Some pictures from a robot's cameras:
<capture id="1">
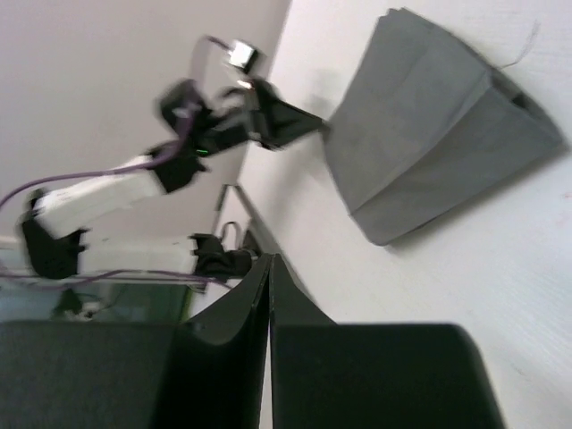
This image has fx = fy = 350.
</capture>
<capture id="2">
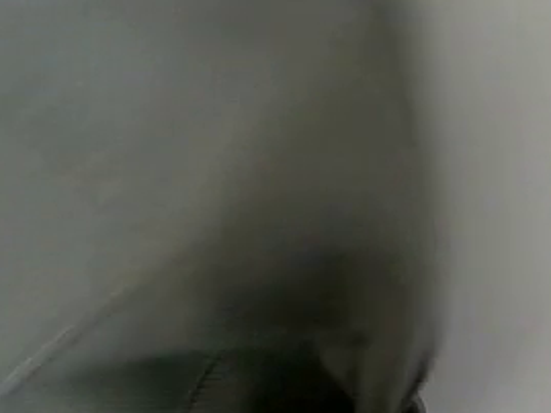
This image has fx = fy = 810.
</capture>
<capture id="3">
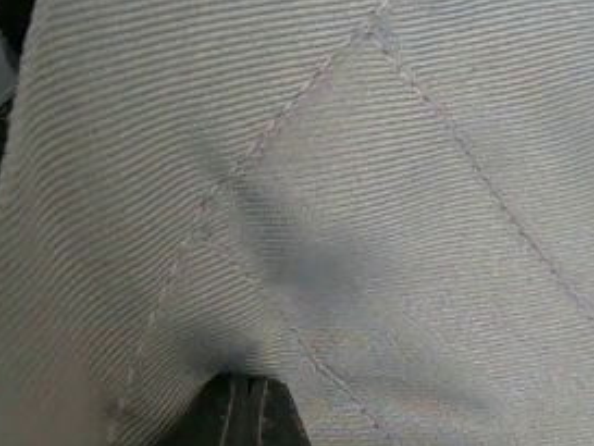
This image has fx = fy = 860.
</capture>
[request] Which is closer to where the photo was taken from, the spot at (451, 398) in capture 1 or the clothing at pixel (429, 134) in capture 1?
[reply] The spot at (451, 398) in capture 1 is in front.
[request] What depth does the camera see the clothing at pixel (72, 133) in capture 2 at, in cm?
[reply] About 11.7 cm from the camera.
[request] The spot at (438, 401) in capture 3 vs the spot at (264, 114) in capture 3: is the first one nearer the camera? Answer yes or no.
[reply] no
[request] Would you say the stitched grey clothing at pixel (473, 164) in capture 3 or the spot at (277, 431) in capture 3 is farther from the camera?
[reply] Looks like the stitched grey clothing at pixel (473, 164) in capture 3.
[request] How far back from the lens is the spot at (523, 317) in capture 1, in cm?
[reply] Somewhere near 29.1 cm.
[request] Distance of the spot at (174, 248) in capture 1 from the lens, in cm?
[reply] Roughly 65.1 cm from the viewpoint.
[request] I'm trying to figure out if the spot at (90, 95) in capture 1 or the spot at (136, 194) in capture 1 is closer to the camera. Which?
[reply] That's the spot at (136, 194) in capture 1.
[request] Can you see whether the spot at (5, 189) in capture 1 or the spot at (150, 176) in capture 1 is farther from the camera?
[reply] My answer is the spot at (5, 189) in capture 1.
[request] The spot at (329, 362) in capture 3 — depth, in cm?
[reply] Roughly 14.7 cm.
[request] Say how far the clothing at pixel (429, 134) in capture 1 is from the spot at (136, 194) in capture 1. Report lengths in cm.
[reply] The distance is about 41.4 cm.
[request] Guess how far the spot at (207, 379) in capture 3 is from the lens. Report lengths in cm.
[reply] I'd say 13.4 cm.
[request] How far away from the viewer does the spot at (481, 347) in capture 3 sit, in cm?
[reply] It's roughly 16.0 cm from the lens.
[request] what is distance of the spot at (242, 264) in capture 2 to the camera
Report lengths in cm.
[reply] Estimated at 12.6 cm.
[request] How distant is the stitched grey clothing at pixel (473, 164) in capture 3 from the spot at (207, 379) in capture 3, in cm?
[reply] About 5.9 cm.
